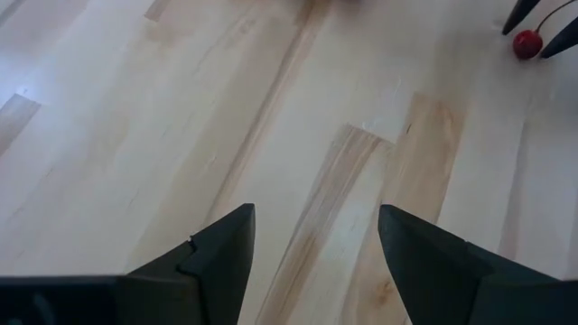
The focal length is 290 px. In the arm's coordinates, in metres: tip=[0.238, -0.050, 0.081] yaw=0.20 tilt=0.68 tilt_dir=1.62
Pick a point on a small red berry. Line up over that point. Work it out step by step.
Small red berry: at (528, 43)
Spot straight below the gripper: (292, 236)
Error right in the picture ≈ 0.185 m
Error up in the picture ≈ 0.145 m
Picture right, in the arm's axes = (cos(yaw), sin(yaw)) = (cos(0.20), sin(0.20)) = (0.980, 0.199)
Picture up, in the arm's axes = (-sin(yaw), cos(yaw)) = (-0.199, 0.980)
Move = error right × picture right + error up × picture up = 0.185 × (0.980, 0.199) + 0.145 × (-0.199, 0.980) = (0.152, 0.179) m
Goal = tip + move = (0.238, -0.050) + (0.152, 0.179) = (0.390, 0.129) m
Distance to move = √(0.152² + 0.179²) = 0.235 m
Lined up before the move (within 0.02 m)? 0.235 ≥ 0.02, so no
